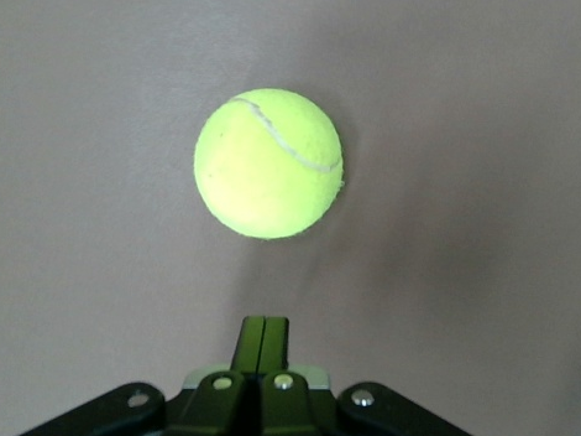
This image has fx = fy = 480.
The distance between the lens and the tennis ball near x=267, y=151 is 19.1 cm.
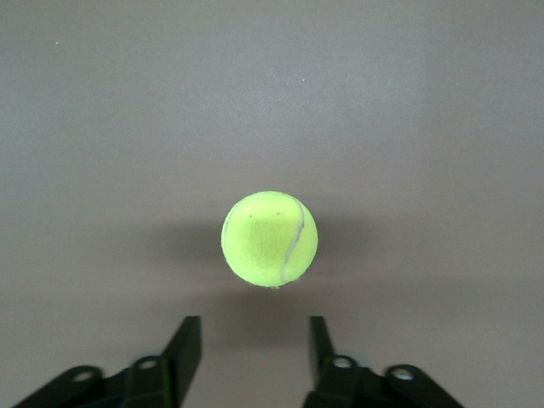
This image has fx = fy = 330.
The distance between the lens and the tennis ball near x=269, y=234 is 20.4 cm.
